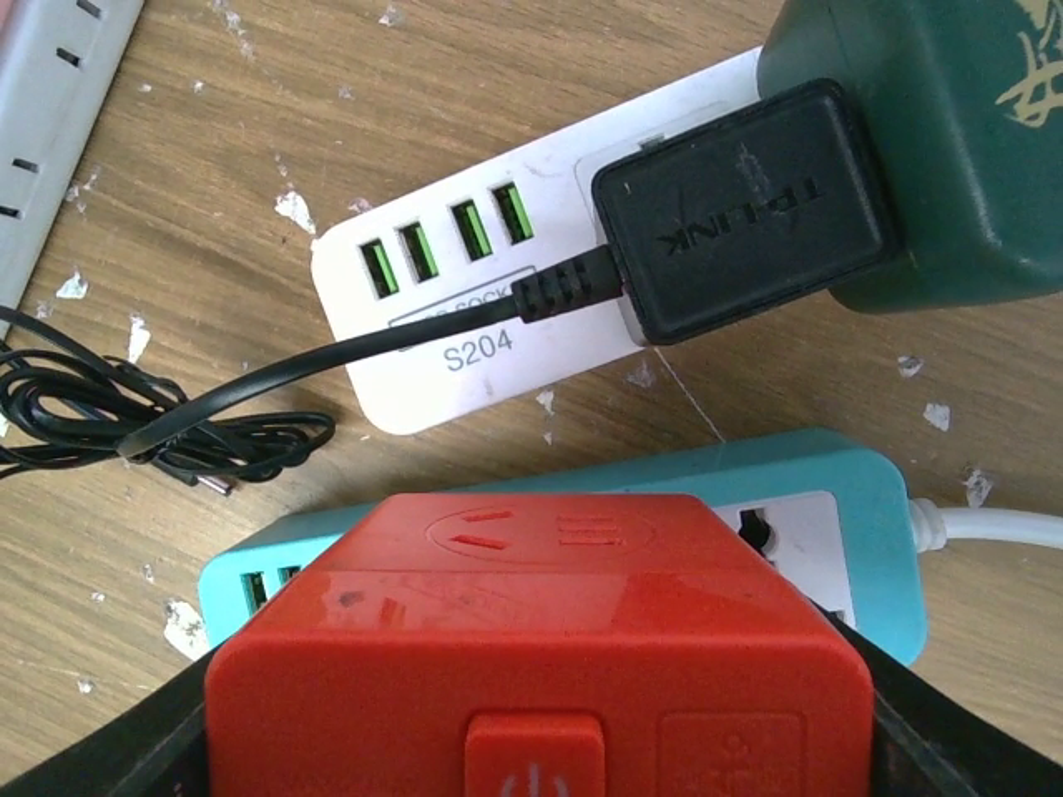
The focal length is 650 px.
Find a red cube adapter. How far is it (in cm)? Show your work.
Pixel: (482, 646)
Edges: (225, 645), (847, 645)
Span in pixels = 847 - 225 = 622 px
Actual span ≈ 5.5 cm
Depth = focal length * actual span / span in pixels = 650 * 5.5 / 622 = 5.7 cm
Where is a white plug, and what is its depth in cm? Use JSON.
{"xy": [440, 249], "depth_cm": 13.8}
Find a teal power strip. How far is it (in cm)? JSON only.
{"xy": [814, 460], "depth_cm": 13.4}
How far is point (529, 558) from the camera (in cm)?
7.9
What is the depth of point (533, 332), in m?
0.137
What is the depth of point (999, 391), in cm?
15.6
